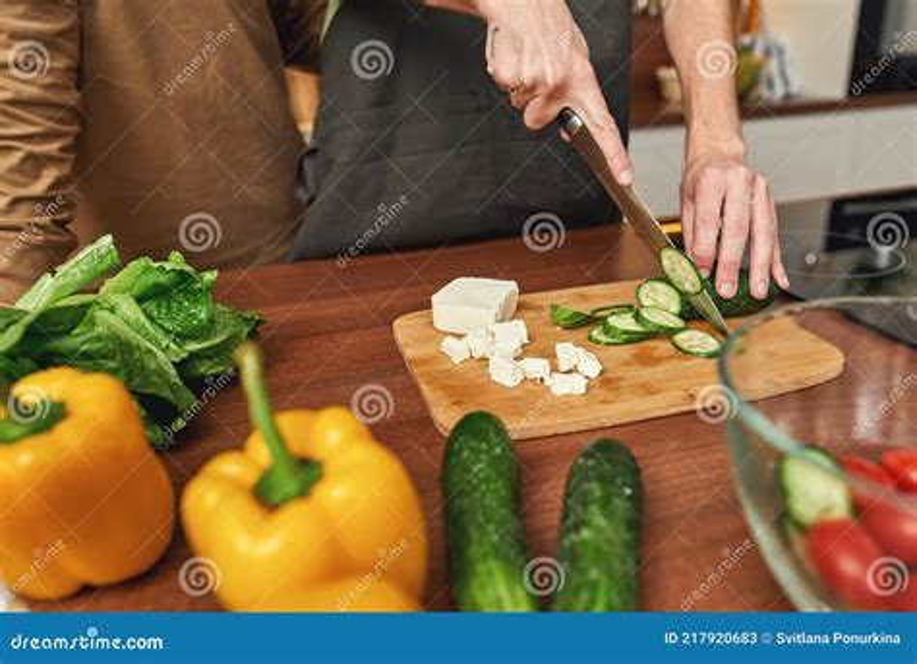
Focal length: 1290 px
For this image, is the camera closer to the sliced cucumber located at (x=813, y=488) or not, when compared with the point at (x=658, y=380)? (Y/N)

Y.

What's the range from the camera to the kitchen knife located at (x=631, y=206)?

0.996 metres.

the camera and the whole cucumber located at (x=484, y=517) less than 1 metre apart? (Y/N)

Y.

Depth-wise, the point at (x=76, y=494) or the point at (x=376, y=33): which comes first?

The point at (x=76, y=494).

